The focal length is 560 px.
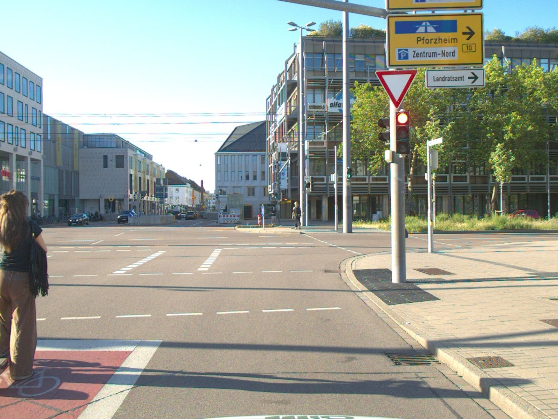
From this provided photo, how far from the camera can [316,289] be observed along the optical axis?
34.0 feet

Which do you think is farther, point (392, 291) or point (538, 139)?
point (538, 139)

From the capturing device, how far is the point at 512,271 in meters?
12.6

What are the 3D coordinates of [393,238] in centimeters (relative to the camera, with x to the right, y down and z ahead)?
(522, 124, 2558)

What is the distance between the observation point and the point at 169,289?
10.2 m

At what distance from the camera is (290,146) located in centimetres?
7457

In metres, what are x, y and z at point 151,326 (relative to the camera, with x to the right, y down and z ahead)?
(-1.62, 1.41, 7.16)

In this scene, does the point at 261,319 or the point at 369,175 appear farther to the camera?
the point at 369,175

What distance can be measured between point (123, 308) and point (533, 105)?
6406 cm

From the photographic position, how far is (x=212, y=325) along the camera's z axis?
744cm

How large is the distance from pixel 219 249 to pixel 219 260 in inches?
153

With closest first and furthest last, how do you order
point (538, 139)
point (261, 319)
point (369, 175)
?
point (261, 319) < point (538, 139) < point (369, 175)

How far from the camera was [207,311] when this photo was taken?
8.26 metres

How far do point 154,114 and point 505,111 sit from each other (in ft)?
138

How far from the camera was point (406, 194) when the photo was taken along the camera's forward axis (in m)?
71.5

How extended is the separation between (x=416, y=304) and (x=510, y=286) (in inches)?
96.3

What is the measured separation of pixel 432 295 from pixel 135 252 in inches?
480

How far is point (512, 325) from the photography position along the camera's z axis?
700 centimetres

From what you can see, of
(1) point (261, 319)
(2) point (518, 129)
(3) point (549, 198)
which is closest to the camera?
(1) point (261, 319)

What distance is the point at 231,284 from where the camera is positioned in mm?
11082

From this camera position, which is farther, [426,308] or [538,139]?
[538,139]

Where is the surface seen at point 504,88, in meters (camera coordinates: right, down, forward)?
(27.41, -14.02, 68.33)

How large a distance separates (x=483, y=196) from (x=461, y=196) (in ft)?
9.28
